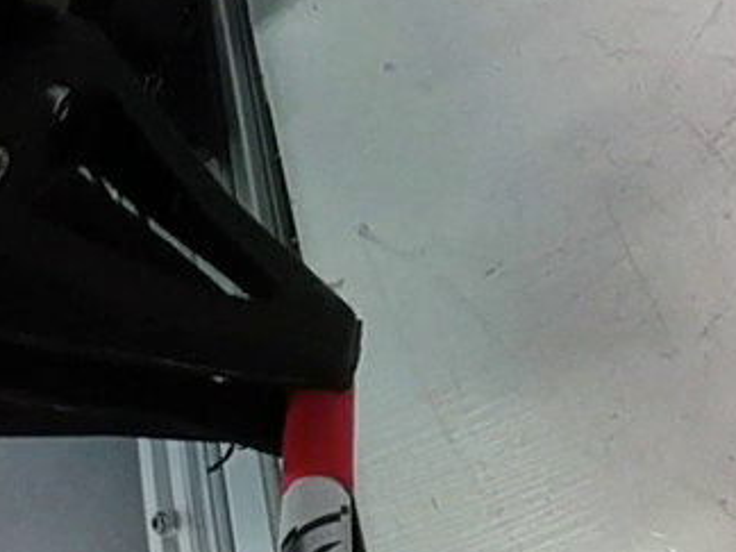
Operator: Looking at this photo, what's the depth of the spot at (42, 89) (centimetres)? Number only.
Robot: 11.8
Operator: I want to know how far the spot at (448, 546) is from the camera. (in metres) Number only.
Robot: 0.281
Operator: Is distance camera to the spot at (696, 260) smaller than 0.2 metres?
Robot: no
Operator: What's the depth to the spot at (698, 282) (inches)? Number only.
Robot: 10.4
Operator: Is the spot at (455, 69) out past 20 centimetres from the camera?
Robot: yes
